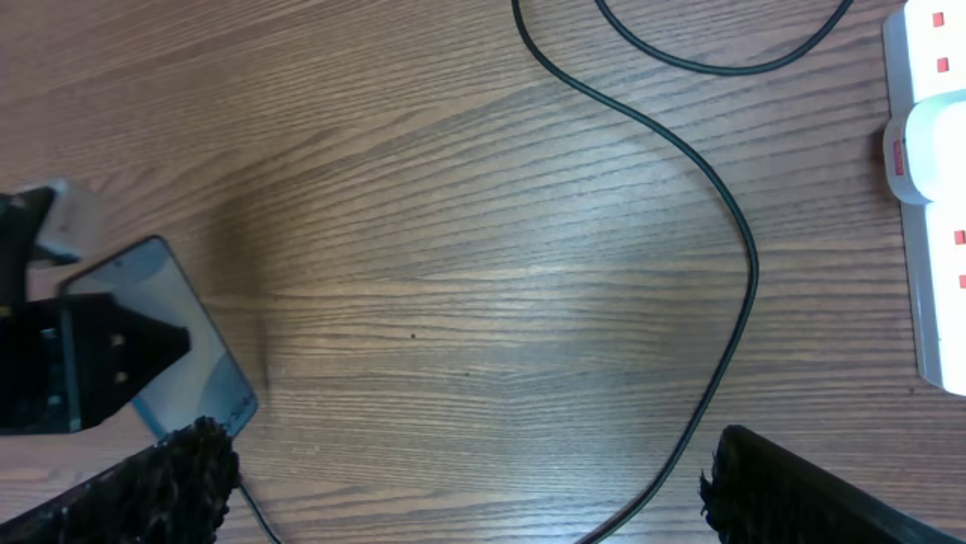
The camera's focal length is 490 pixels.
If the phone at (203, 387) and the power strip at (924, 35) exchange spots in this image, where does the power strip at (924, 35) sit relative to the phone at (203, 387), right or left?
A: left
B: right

A

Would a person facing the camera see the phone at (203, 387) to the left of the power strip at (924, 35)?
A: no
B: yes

A

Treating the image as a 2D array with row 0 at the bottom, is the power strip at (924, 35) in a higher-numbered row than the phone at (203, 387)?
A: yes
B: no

A

